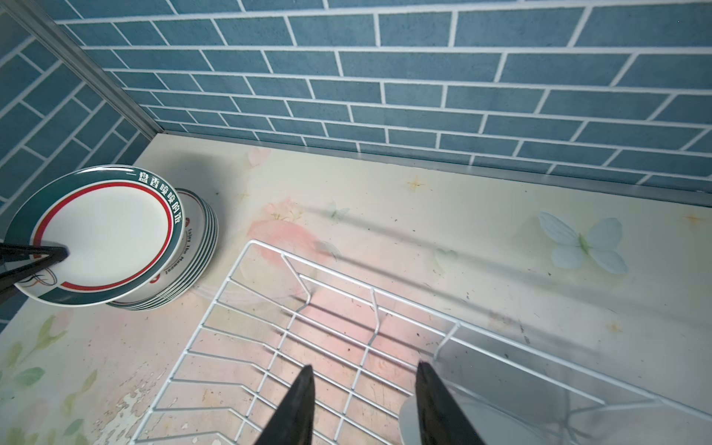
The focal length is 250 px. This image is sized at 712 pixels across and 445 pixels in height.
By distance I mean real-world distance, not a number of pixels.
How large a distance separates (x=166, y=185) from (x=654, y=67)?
2.085 feet

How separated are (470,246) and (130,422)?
0.535 meters

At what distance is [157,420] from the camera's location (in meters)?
0.342

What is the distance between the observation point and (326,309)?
37.2 cm

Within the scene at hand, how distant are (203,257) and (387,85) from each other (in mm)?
381

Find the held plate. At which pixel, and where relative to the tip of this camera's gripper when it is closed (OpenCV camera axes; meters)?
(104,234), offset (-0.372, -0.049, 0.267)

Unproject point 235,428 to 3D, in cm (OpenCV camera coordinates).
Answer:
(-16.4, 23.6, 32.3)

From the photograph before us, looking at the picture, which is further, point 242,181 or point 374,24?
point 242,181

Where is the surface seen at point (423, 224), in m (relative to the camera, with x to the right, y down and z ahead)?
(0.100, -0.012, 0.405)

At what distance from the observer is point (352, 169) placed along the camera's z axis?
0.476 m

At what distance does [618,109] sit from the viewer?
1.027ft

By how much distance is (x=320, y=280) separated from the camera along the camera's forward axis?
15.46 inches

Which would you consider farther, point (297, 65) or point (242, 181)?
point (242, 181)

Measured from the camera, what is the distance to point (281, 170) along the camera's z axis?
50.5 centimetres

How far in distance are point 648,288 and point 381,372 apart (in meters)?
0.354

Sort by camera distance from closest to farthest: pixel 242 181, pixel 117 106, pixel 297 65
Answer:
pixel 297 65
pixel 242 181
pixel 117 106

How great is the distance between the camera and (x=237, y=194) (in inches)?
19.52

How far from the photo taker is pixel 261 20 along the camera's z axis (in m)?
0.353
